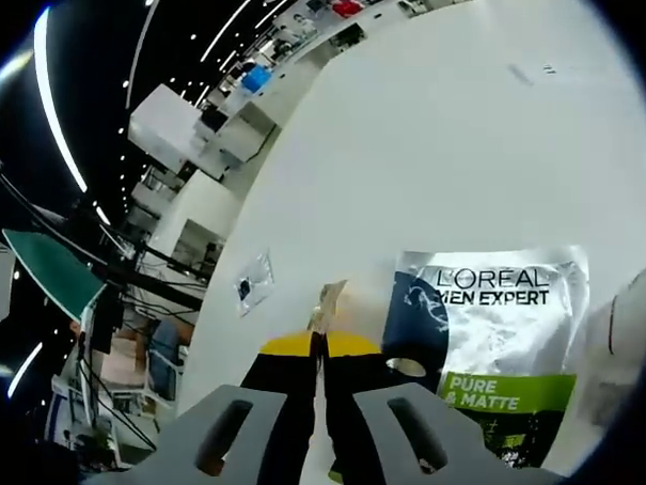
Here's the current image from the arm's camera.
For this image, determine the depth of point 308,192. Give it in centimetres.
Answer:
25.4
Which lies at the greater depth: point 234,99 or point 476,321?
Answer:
point 234,99
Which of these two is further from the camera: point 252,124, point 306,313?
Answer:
point 252,124
